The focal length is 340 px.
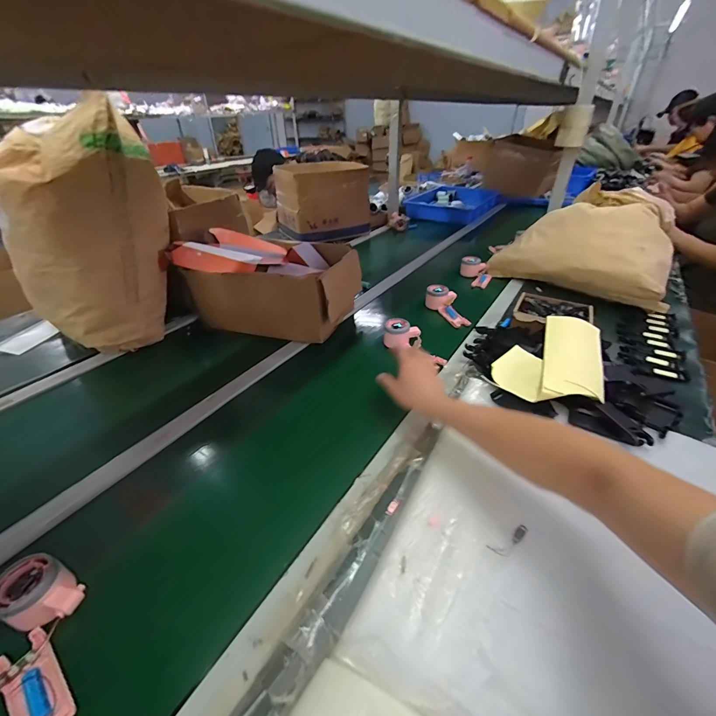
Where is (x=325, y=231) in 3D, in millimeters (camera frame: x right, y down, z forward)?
(-135, -525, 1415)

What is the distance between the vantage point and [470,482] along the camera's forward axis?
47.0 centimetres

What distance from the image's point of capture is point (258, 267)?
32.21 inches

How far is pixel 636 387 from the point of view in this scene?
0.616 m

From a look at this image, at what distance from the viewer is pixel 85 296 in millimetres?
706

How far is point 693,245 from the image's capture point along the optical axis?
3.908ft

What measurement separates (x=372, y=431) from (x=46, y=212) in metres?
0.754

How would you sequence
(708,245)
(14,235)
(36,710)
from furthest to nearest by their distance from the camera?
(708,245), (14,235), (36,710)

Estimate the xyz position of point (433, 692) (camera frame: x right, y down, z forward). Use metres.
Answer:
(0.069, 0.303, 0.308)

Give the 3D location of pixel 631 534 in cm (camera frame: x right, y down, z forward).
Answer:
(24.1, 15.6, 30.1)

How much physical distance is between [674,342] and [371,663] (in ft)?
2.938

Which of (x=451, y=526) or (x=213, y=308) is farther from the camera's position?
(x=213, y=308)

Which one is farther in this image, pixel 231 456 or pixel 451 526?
pixel 231 456

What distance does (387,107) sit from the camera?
4.555 ft

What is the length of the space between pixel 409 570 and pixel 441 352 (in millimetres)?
565

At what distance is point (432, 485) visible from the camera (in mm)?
469

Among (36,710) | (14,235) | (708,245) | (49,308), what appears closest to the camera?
(36,710)

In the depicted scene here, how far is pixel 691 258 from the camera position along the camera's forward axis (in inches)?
48.52

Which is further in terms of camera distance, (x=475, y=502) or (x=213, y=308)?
(x=213, y=308)

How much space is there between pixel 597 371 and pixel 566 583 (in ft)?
1.290

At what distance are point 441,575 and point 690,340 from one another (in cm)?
79.7

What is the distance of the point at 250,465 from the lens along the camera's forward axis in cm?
68.5

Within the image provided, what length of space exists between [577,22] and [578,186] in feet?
4.154
